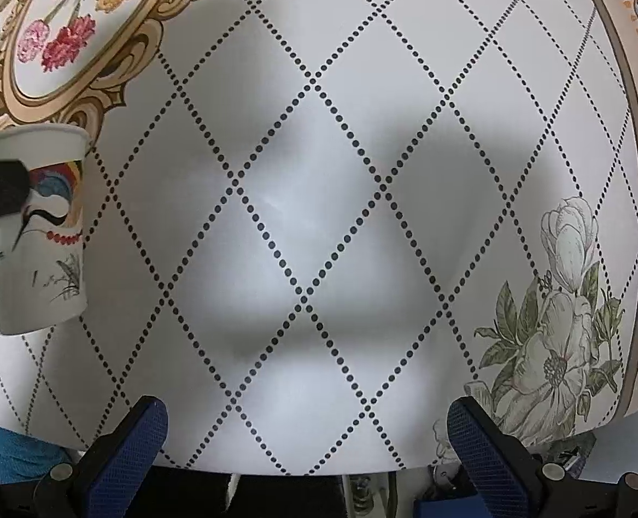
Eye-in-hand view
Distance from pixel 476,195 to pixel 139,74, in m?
Best guess: 0.186 meters.
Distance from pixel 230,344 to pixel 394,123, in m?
Best guess: 0.132 meters.
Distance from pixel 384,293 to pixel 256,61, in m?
Best guess: 0.131 meters.
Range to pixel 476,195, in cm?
I'd say 15.3 centimeters.
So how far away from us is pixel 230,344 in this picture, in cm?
Pixel 230,344 sits about 15.4 centimeters away.
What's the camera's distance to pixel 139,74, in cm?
It's 14.5 centimeters away.
